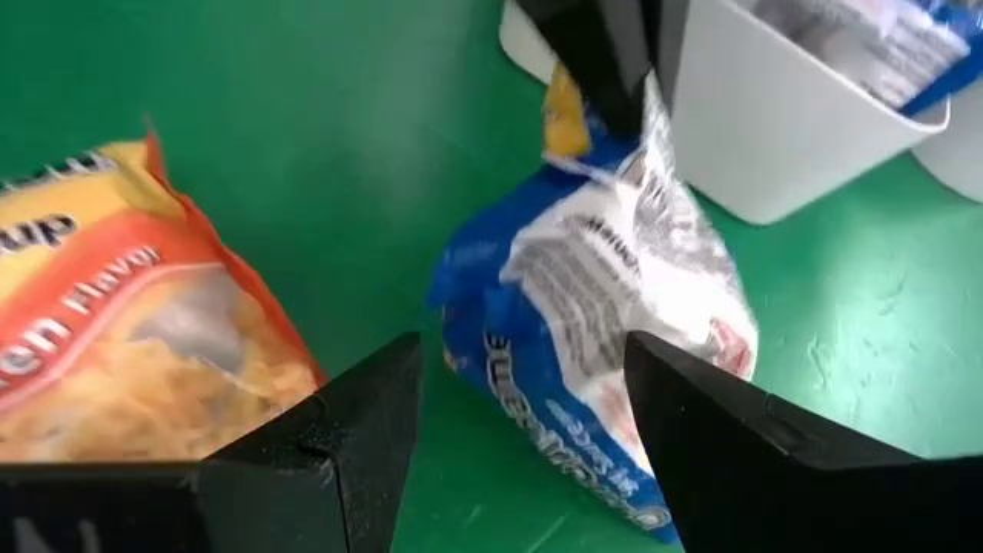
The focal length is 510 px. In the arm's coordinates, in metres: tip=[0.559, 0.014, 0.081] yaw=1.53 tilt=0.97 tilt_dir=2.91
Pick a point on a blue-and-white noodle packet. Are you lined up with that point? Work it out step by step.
Blue-and-white noodle packet: pixel (615, 292)
Going straight down, the gripper lands at: (527, 371)
Gap right in the picture ~ 0.013 m
Gap up in the picture ~ 0.012 m
Picture right, in the arm's axes = (cos(yaw), sin(yaw)) = (cos(1.53), sin(1.53)) = (0.041, 0.999)
Picture up, in the arm's axes = (-sin(yaw), cos(yaw)) = (-0.999, 0.041)
Move = gap right * picture right + gap up * picture up = 0.013 * (0.041, 0.999) + 0.012 * (-0.999, 0.041) = (-0.011, 0.013) m
Goal = tip + move = (0.559, 0.014) + (-0.011, 0.013) = (0.548, 0.027) m
Length of the move = sqrt((-0.011)**2 + 0.013**2) = 0.017 m
Lined up (within 0.02 m)? 0.017 < 0.02, so yes
